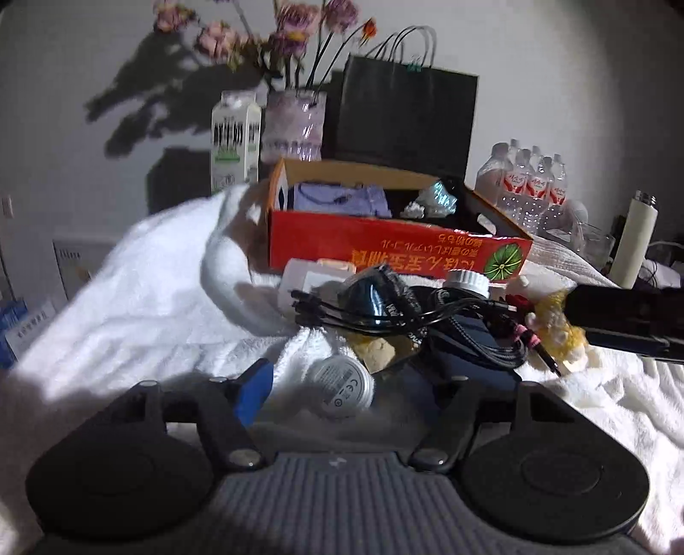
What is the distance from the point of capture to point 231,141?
0.499m

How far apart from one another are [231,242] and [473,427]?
1.061 ft

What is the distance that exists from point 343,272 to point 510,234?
29.0cm

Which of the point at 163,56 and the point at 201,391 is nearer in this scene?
the point at 201,391

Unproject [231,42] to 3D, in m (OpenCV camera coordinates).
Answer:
(-0.177, -0.397, 0.387)

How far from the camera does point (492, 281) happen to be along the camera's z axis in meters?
0.384

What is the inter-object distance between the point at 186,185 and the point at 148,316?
0.581 m

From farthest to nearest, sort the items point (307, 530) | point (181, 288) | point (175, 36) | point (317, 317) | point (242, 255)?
point (175, 36), point (242, 255), point (181, 288), point (317, 317), point (307, 530)

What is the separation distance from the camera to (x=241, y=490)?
4.8 centimetres

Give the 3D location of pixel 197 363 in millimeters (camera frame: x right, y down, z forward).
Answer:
(-99, 55, 203)

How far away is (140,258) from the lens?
0.282m

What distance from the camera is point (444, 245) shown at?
13.42 inches

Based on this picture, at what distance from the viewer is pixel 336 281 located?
0.773 feet

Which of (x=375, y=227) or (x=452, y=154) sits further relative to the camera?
(x=452, y=154)

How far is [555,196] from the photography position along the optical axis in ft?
1.988

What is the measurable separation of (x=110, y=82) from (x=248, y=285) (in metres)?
0.828

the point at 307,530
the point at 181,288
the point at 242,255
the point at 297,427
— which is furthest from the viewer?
the point at 242,255

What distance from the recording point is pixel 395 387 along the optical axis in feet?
0.685

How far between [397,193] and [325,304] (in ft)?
1.152

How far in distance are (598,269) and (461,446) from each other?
0.551 m

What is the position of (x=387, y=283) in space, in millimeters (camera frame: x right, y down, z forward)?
(31, -1, 207)

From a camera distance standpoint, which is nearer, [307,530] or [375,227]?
[307,530]

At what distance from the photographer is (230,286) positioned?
0.975 ft
